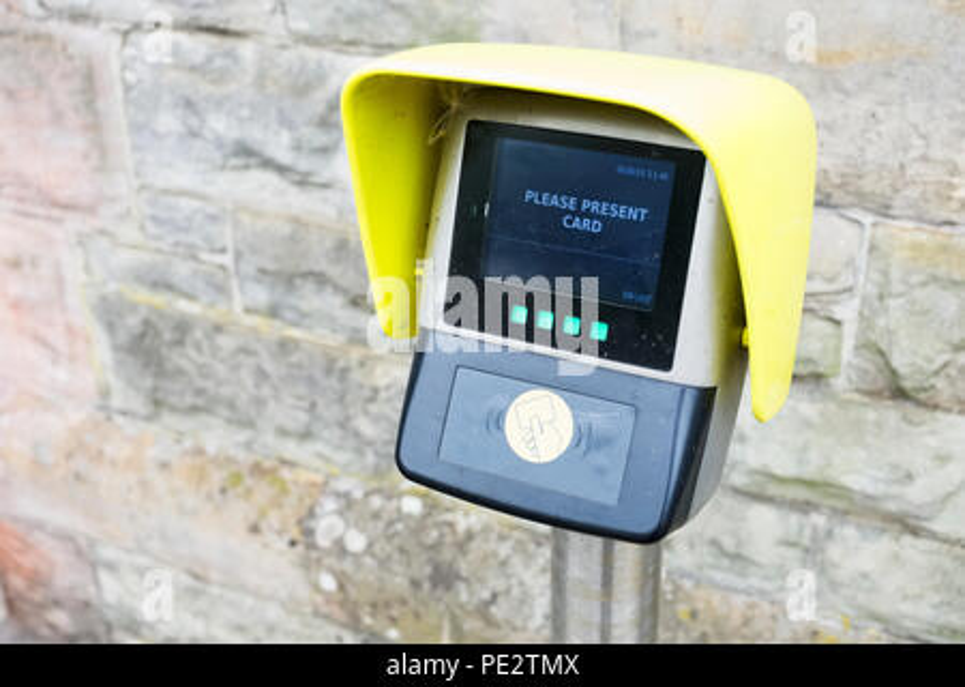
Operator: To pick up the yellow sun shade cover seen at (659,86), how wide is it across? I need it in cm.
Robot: 22.4 centimetres
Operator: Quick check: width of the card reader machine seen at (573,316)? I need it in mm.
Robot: 158 millimetres
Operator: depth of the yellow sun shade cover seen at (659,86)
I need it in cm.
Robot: 79.4 centimetres
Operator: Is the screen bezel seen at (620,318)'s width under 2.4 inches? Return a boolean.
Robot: False
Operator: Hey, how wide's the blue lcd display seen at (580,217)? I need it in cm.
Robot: 8.7 centimetres
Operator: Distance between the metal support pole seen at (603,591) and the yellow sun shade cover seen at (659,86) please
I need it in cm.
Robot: 30.6 centimetres
